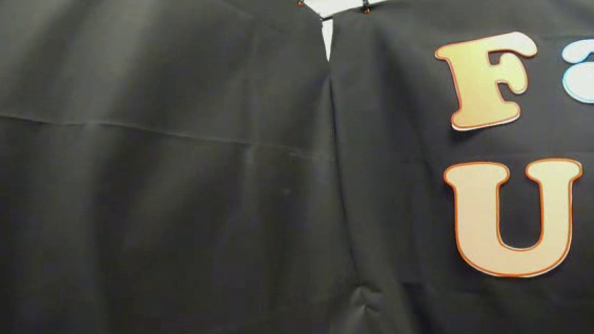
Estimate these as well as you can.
Depth check: which is nearer the camera, the spot at pixel (385, 13) or the spot at pixel (529, 245)? Reply in plain English.

Of the spot at pixel (385, 13) and the spot at pixel (529, 245), nearest the camera position is the spot at pixel (529, 245).

depth of the spot at pixel (567, 13)
(Unit: cm) Reply in plain English.

The distance between the lens and the spot at pixel (567, 13) is 63.6 centimeters.

Estimate the distance between the camera and the spot at pixel (320, 246). (Unit: cm) Reply in plain English.

The spot at pixel (320, 246) appears at a camera distance of 79.1 centimeters.

What's the distance to the spot at pixel (226, 214) from the camera position? (Unit: cm) Reply in plain English.

In this image, the depth of the spot at pixel (226, 214) is roughly 62.0 centimeters.

